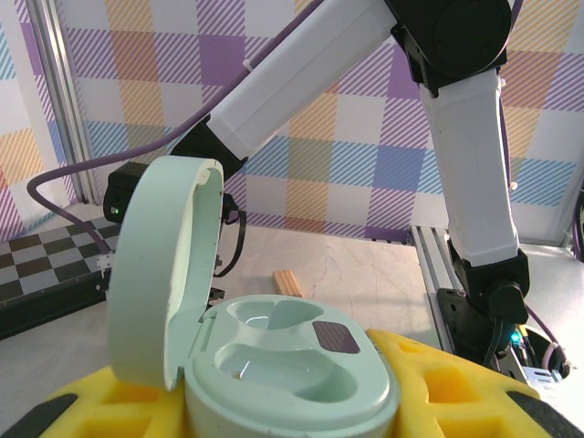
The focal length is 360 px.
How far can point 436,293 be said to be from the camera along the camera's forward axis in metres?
0.55

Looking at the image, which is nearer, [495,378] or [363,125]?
[495,378]

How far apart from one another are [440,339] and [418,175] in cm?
34.1

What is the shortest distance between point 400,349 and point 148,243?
56 mm

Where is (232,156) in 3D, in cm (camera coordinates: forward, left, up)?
(33.7, 5.1, 6.0)

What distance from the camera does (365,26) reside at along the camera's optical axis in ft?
0.92

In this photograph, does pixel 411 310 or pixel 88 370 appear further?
pixel 411 310

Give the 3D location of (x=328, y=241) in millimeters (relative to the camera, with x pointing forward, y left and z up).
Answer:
(677, -79, -40)

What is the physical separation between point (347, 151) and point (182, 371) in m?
0.67

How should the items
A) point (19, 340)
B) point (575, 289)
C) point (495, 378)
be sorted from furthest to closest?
point (575, 289) > point (19, 340) > point (495, 378)

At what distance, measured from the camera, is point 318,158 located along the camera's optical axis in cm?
71.8

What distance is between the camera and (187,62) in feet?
2.23

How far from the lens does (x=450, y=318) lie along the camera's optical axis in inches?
19.21

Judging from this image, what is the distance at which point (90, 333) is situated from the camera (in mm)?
452

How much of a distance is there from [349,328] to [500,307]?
370 millimetres

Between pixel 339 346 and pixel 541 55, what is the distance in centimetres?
70.1

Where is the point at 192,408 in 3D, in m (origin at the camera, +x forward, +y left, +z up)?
(0.058, 0.015, -0.031)

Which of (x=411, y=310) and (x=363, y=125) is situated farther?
(x=363, y=125)

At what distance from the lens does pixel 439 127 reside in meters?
0.32

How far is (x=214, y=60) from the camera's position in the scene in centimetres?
66.9

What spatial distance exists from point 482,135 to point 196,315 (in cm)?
31.1

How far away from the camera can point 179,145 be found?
337 millimetres

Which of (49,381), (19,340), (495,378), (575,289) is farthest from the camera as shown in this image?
(575,289)
